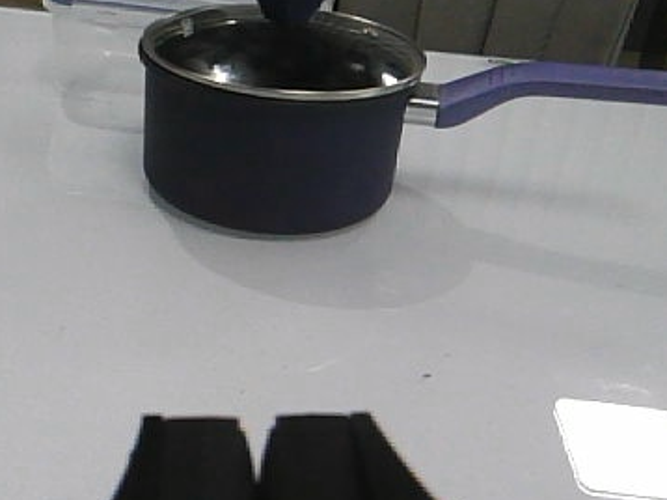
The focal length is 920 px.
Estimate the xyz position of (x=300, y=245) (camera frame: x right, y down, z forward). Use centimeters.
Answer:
(-1.9, -0.3, 52.5)

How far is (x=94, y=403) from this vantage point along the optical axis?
0.381m

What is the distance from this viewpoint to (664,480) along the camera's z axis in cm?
39.5

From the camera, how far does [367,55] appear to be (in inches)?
21.30

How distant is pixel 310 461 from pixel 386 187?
0.467 meters

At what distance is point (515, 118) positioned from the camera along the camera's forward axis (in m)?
0.750

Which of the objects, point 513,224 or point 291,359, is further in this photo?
point 513,224

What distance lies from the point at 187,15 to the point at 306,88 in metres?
0.108

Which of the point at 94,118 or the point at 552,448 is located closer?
the point at 552,448

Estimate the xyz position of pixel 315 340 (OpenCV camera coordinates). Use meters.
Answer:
(-0.009, 0.044, 0.445)

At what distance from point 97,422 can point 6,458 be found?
0.130ft

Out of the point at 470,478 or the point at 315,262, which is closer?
the point at 470,478

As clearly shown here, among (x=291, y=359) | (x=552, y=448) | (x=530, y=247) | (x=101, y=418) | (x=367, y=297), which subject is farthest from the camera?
(x=530, y=247)

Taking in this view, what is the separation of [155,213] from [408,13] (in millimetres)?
1135

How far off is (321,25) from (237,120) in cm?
11.5

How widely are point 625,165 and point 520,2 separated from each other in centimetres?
95.1

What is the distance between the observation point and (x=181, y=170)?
1.704 feet

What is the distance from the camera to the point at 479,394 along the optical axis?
1.400 ft

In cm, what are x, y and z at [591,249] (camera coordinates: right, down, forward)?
(15.3, -0.1, 56.9)

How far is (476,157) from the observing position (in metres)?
0.671

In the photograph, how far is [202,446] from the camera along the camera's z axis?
104 millimetres

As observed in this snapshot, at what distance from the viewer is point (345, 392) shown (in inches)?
16.28

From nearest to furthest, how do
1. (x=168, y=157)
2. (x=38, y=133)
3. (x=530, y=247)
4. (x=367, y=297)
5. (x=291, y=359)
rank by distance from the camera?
1. (x=291, y=359)
2. (x=367, y=297)
3. (x=168, y=157)
4. (x=530, y=247)
5. (x=38, y=133)
